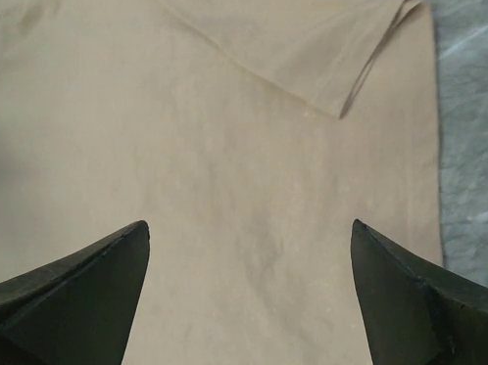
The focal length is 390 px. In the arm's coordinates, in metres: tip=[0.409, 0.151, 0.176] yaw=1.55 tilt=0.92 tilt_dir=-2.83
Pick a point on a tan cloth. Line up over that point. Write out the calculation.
Tan cloth: pixel (241, 116)
Where the gripper would land: (340, 203)
Gap right in the picture ≈ -0.084 m
Gap up in the picture ≈ 0.071 m
Picture right, in the arm's axes = (cos(yaw), sin(yaw)) = (cos(1.55), sin(1.55)) = (0.021, 1.000)
Picture up, in the arm's axes = (-sin(yaw), cos(yaw)) = (-1.000, 0.021)
Move = gap right × picture right + gap up × picture up = -0.084 × (0.021, 1.000) + 0.071 × (-1.000, 0.021) = (-0.073, -0.083) m
Goal = tip + move = (0.409, 0.151) + (-0.073, -0.083) = (0.336, 0.068) m
Length of the move = √((-0.073)² + (-0.083)²) = 0.111 m
Lined up before moving (within 0.02 m)? 0.111 ≥ 0.02, so no
